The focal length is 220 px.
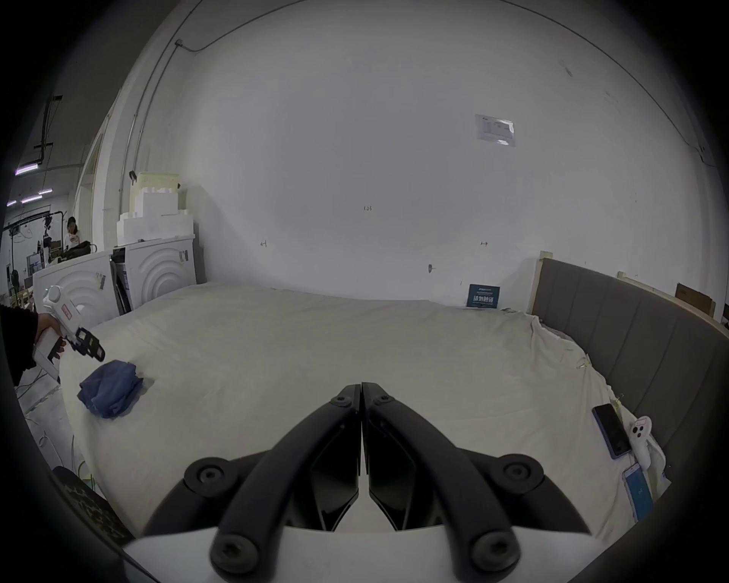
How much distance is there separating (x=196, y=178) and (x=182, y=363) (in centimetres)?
156.7

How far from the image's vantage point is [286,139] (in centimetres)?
101.1

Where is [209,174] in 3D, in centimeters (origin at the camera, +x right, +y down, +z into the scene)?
(-116.0, -87.4, 117.5)

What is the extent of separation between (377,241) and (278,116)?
3.393 ft

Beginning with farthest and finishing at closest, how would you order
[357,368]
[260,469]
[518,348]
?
1. [518,348]
2. [357,368]
3. [260,469]

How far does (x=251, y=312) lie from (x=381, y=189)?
83.7 centimetres

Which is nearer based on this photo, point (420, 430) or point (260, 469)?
point (260, 469)

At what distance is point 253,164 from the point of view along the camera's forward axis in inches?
43.00

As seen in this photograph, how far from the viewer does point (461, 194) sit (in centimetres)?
92.8

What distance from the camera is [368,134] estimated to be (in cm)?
93.2

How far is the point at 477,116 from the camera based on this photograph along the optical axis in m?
0.779

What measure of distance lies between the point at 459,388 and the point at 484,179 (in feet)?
3.204

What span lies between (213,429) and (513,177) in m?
1.458

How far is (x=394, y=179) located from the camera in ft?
3.205

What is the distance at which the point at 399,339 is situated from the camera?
68.4 centimetres

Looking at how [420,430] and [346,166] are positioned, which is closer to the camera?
[420,430]

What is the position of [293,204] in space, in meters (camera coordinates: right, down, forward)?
(-0.402, -0.498, 1.113)

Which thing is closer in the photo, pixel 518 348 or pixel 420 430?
pixel 420 430

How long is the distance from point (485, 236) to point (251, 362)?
1.118 meters

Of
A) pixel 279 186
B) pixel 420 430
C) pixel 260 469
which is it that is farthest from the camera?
pixel 279 186

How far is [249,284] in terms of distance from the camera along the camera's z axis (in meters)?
1.223

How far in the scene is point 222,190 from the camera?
1.185m

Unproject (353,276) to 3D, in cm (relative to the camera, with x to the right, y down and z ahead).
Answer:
(-6.2, -8.4, 115.1)
